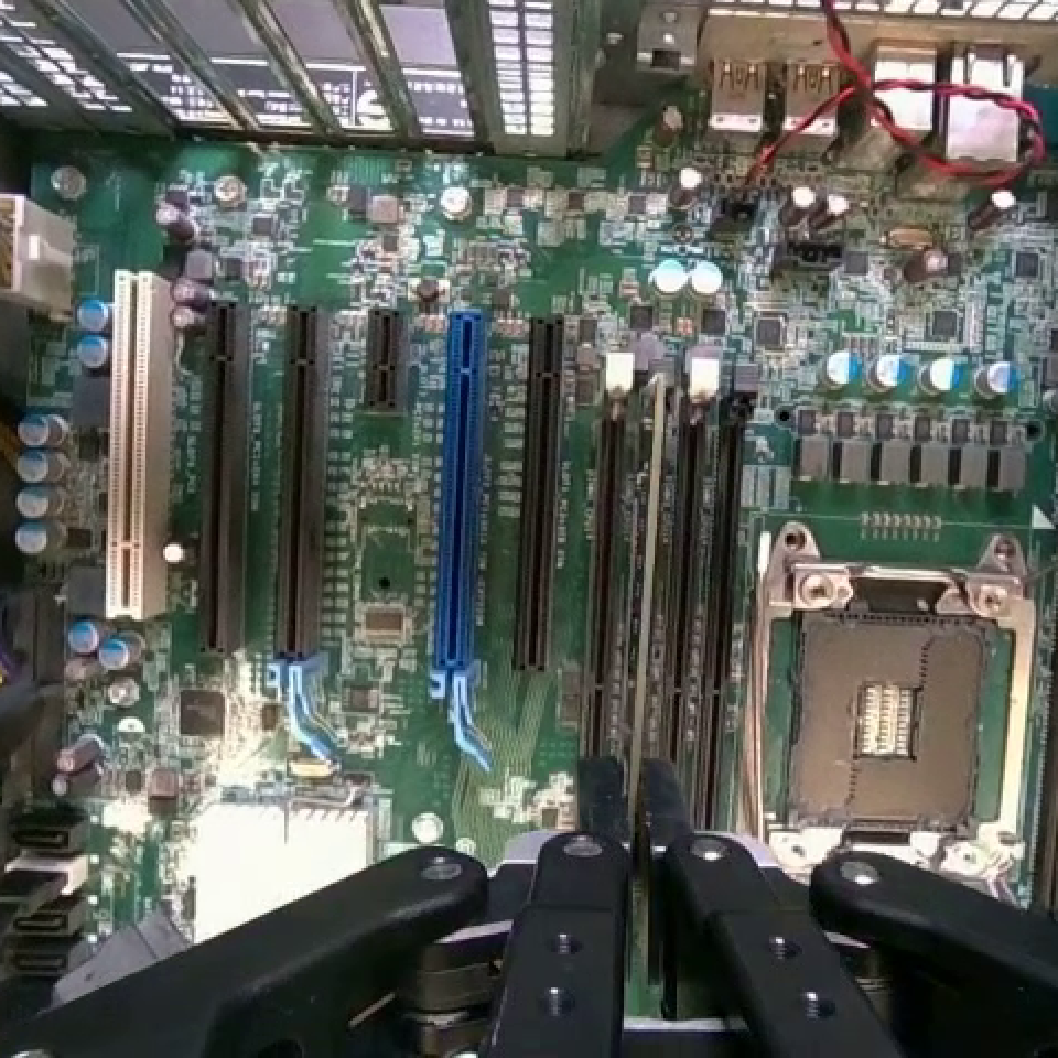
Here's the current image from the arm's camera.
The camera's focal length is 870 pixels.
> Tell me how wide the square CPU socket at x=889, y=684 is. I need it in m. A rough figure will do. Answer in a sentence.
The square CPU socket at x=889, y=684 is roughly 0.05 meters across.
